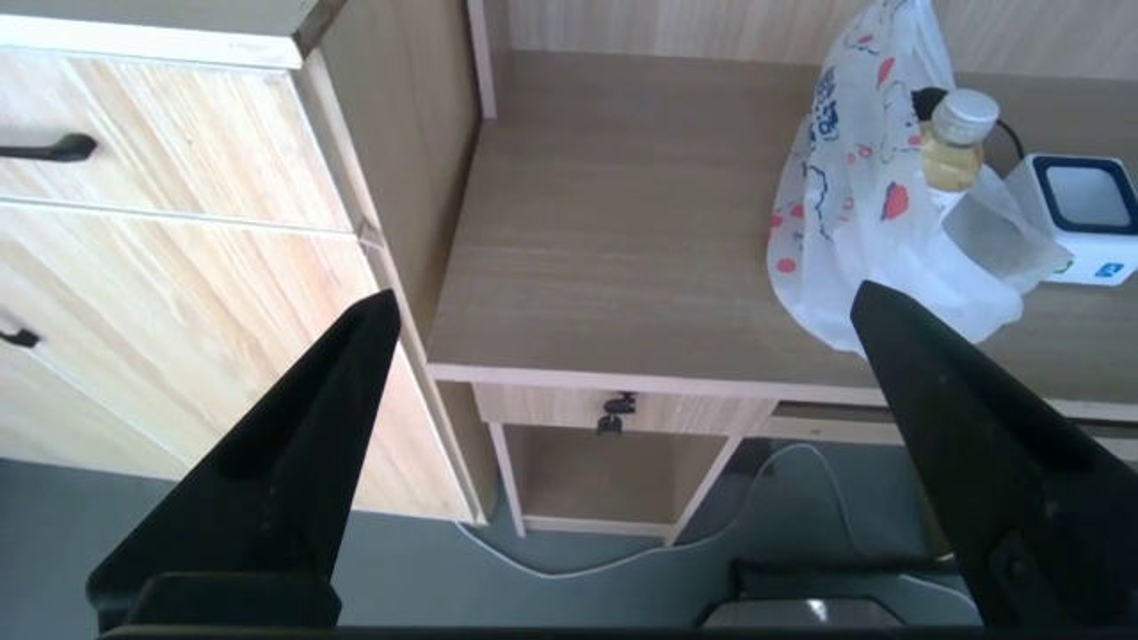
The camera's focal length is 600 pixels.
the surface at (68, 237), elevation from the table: 6.9 cm
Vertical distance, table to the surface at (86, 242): 6.6 cm
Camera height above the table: 41.1 cm
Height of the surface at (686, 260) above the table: 0.0 cm
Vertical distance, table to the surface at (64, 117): 18.5 cm
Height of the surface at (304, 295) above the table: 2.4 cm
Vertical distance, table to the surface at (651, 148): 0.0 cm
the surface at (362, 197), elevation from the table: 12.6 cm
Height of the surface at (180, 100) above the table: 20.6 cm
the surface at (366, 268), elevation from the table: 6.9 cm
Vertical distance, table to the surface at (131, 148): 16.5 cm
